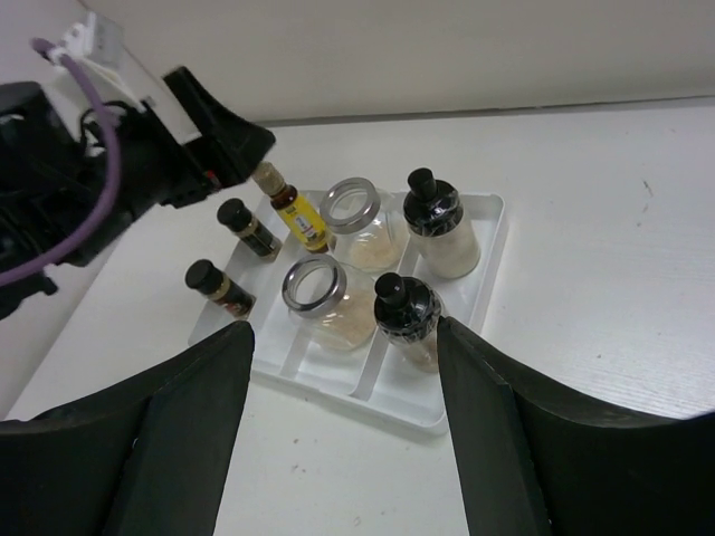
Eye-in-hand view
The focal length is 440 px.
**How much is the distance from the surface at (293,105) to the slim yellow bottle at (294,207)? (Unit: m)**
0.34 m

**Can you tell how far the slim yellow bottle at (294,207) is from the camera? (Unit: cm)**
53 cm

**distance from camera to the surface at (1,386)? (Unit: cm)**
71 cm

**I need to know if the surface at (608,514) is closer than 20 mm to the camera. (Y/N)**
N

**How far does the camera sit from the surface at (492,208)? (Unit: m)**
0.52 m

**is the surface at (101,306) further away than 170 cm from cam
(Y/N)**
N

